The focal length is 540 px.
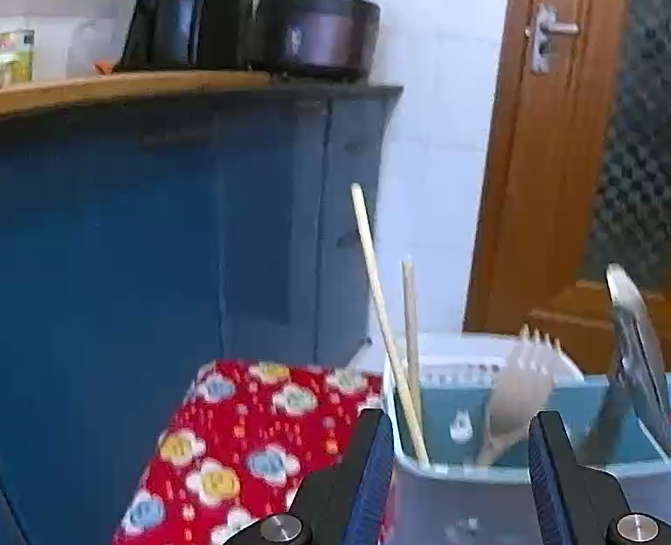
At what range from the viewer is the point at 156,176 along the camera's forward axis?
0.661 m

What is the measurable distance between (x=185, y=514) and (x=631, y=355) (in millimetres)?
292

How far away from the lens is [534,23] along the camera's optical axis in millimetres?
1208

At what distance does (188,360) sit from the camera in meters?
0.806

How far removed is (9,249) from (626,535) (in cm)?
54.8

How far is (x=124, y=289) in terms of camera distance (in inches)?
25.44

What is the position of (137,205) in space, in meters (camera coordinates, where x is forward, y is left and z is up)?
(0.640, 0.250, 0.082)

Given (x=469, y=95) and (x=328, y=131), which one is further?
(x=469, y=95)

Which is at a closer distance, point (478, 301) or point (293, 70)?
point (293, 70)

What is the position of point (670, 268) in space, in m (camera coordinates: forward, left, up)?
(1.266, -0.904, 0.015)

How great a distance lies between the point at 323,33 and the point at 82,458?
0.992m

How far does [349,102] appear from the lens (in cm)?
119.1

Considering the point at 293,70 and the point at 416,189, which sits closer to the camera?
the point at 293,70

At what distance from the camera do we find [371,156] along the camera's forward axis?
4.695 ft

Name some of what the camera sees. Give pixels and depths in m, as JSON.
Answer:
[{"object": "blue utensil holder", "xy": [466, 532], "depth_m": 0.189}, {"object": "metal spoon", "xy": [630, 343], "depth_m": 0.229}, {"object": "wooden door", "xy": [669, 37], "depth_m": 1.089}, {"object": "pale fork", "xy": [521, 378], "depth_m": 0.229}, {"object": "black air fryer", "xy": [189, 3], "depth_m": 0.876}]

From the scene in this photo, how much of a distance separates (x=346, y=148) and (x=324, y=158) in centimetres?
12.2

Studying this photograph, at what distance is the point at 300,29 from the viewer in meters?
1.159

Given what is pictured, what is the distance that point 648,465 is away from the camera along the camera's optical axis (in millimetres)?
174
